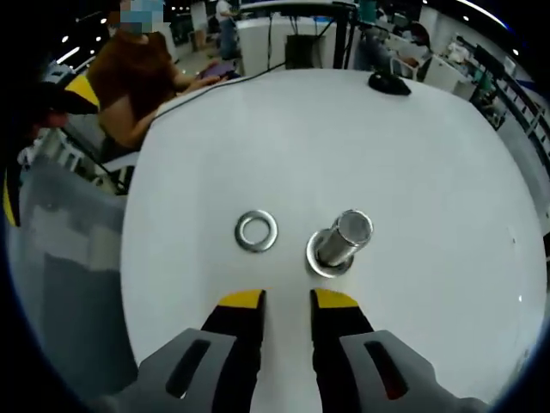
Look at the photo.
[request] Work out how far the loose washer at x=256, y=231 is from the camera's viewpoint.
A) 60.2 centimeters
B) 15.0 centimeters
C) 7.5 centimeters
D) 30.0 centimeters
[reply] B
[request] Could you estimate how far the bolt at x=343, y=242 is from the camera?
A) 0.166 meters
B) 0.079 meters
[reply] B
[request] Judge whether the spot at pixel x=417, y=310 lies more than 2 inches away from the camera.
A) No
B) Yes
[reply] B
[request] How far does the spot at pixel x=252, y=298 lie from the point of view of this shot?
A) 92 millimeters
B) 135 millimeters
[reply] A
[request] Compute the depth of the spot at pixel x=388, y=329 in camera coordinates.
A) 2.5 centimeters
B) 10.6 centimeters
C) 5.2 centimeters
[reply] B
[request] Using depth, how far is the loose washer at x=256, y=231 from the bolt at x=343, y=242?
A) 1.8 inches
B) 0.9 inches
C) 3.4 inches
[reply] C
